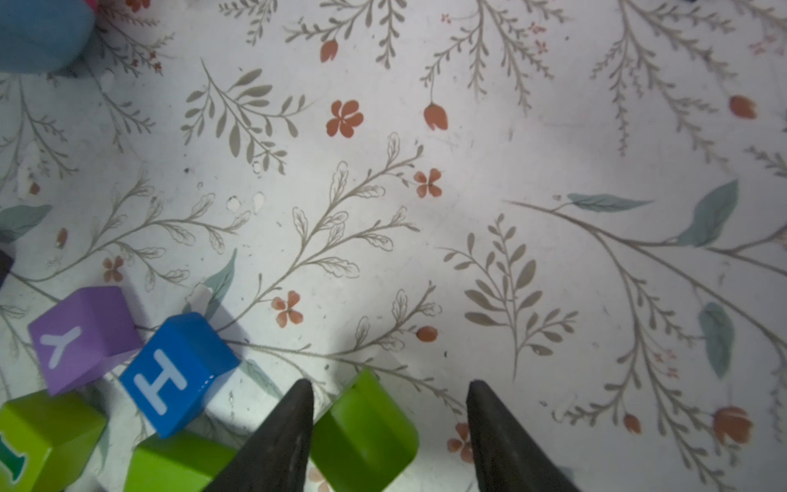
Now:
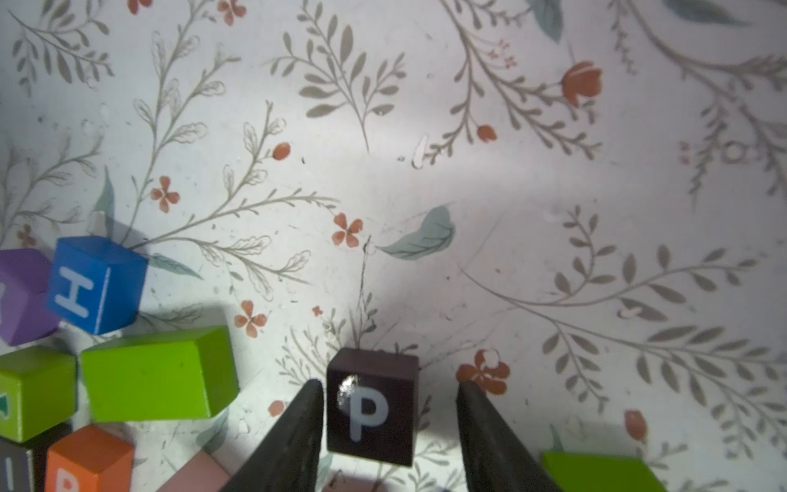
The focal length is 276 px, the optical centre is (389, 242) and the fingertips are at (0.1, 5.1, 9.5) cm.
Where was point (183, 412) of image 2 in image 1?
out of view
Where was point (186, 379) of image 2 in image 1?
out of view
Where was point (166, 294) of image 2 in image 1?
[245, 406]
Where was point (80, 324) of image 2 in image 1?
[151, 416]
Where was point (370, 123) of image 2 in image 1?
[524, 356]
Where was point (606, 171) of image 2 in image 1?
out of view
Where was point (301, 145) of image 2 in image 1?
[448, 339]
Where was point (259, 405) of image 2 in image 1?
out of view
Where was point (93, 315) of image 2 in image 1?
[170, 417]
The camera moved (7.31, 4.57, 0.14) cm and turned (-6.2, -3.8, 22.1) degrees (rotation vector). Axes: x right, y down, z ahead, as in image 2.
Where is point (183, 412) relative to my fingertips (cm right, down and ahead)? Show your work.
Same point in image 1: out of view, so can't triangulate
Depth by eye ≈ 10.7 cm
Right of the camera ≈ -8.0 cm
Down from the camera ≈ 6.2 cm
From the fingertips = (right, down, depth) − fingertips = (-8.0, 6.2, 10.7) − (0.1, 5.1, 9.5) = (-8.1, 1.1, 1.2) cm
Is that point where the fingertips would close? no
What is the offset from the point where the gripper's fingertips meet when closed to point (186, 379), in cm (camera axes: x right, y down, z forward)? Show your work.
Same point in image 1: out of view, so can't triangulate
Depth by eye ≈ 10.5 cm
Right of the camera ≈ -7.7 cm
Down from the camera ≈ 4.9 cm
From the fingertips = (right, down, depth) − fingertips = (-7.7, 4.9, 10.5) − (0.1, 5.1, 9.5) = (-7.8, -0.2, 1.0) cm
Is that point where the fingertips would close? no
